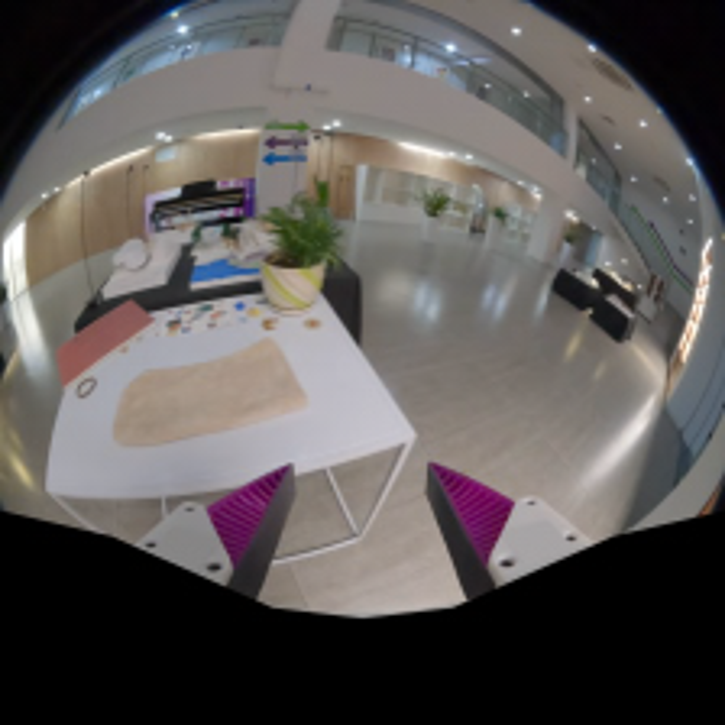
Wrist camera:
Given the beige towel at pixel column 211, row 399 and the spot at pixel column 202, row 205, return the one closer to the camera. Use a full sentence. Comparing the beige towel at pixel column 211, row 399 and the spot at pixel column 202, row 205, the smaller distance from the camera belongs to the beige towel.
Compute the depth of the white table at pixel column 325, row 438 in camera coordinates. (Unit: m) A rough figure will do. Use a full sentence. The white table at pixel column 325, row 438 appears at a camera distance of 0.5 meters.
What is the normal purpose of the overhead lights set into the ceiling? They are normally used to illuminate an indoor space.
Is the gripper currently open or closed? It is open.
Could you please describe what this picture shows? The picture shows a gripper with purple ridged inner surfaces facing a white table that holds a beige cloth, a reddish item, small assorted objects and a potted plant, in a spacious hall with an upper level.
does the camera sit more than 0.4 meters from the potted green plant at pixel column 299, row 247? Yep
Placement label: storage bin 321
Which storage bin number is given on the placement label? Storage bin 321
